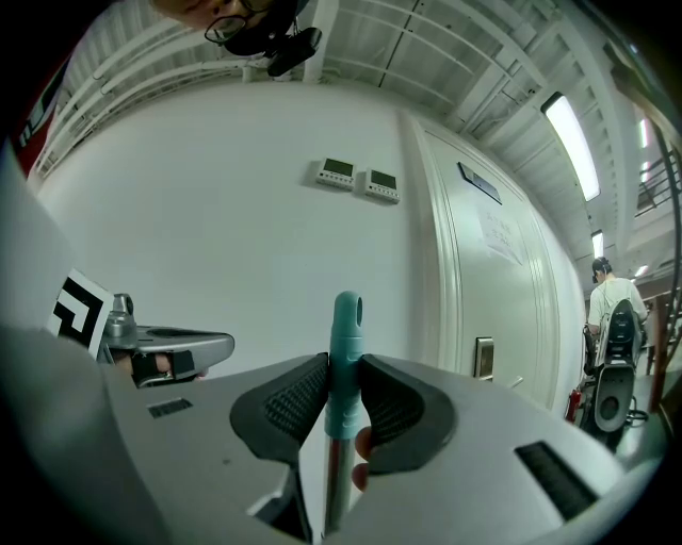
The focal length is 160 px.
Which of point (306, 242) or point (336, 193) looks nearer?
point (306, 242)

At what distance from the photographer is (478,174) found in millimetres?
597

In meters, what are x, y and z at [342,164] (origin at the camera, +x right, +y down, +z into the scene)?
(-0.004, -0.265, 0.349)

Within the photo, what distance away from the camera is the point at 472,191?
51.3 centimetres

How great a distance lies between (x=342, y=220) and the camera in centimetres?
31.8

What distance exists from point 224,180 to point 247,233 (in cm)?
16.4

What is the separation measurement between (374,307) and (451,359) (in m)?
0.215

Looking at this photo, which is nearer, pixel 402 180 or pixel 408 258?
pixel 408 258

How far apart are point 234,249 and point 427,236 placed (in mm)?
404

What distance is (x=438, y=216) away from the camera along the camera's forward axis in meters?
0.367

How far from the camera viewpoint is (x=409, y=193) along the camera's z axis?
0.395m

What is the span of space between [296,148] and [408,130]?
1.642ft

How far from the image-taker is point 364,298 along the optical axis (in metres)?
0.284

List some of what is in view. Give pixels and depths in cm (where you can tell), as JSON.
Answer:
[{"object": "grey-shafted mop", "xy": [347, 314], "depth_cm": 9.9}, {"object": "white door", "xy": [485, 266], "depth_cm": 40.5}, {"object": "white wall", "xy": [212, 244], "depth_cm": 24.3}, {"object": "paper notice", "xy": [498, 237]}, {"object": "dark nameplate", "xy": [480, 183], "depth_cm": 55.9}]

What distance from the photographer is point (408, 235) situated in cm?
35.0

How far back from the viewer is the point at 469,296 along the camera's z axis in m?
0.355

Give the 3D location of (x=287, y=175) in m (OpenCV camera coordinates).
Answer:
(-0.128, -0.221, 0.319)

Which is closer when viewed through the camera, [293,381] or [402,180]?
[293,381]
